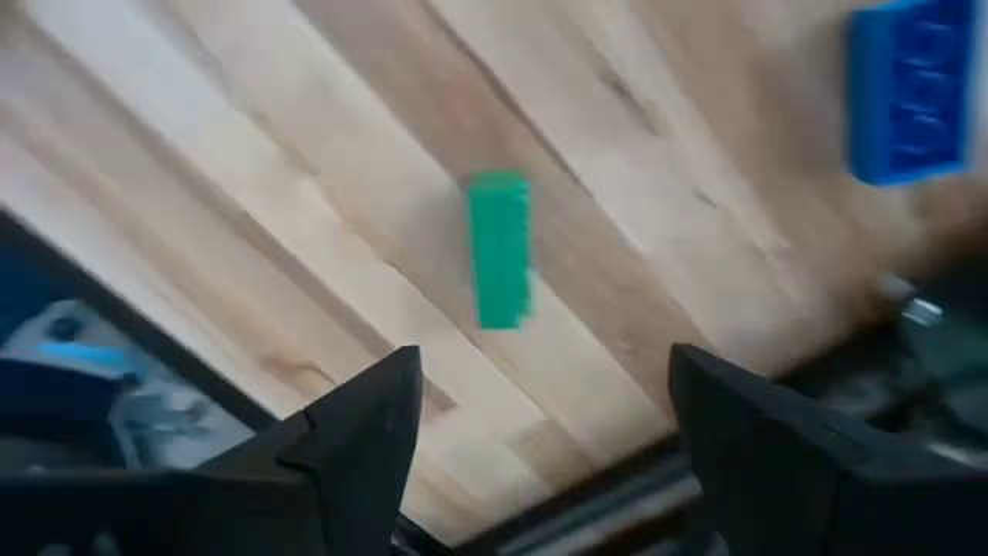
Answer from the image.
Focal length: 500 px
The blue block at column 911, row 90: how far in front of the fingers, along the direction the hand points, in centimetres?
The forward distance from the fingertips along the approach axis to the blue block at column 911, row 90 is 9.6 cm.
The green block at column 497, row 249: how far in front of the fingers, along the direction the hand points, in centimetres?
The forward distance from the fingertips along the approach axis to the green block at column 497, row 249 is 10.5 cm.
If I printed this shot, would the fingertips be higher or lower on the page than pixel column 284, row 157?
In the shot, the fingertips appear lower than pixel column 284, row 157.
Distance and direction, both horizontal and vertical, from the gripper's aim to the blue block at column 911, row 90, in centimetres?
The gripper is lined up with the blue block at column 911, row 90 once it moves 13.7 cm right and 5.6 cm up.
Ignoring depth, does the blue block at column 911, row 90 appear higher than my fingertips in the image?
Yes.
